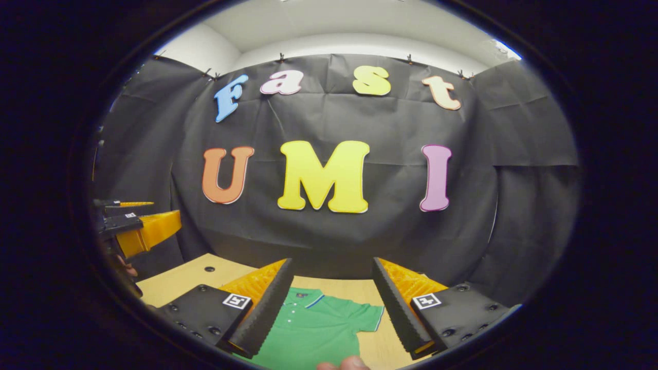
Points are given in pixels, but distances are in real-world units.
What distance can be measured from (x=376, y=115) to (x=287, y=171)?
0.489 metres

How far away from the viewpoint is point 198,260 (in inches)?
21.74

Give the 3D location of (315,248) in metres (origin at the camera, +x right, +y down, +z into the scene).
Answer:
(-0.056, 0.269, 0.622)

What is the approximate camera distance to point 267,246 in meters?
0.632

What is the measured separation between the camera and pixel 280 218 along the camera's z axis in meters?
0.631

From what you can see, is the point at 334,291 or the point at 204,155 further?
the point at 204,155

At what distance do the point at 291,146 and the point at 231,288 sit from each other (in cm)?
65.3

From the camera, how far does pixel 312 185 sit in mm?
636

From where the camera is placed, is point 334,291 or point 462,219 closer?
point 334,291

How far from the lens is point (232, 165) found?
2.176ft

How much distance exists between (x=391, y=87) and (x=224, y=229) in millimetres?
1189

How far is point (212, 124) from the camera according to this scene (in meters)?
0.713

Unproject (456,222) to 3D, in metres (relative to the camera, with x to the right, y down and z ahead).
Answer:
(0.575, 0.170, 0.577)

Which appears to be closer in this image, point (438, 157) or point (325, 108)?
point (438, 157)

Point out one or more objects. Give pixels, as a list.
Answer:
- bench [175, 282]
- shirt [313, 336]

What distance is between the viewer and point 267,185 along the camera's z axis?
649 mm

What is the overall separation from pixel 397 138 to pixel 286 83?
67.1 centimetres

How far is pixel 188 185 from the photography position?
2.191 ft
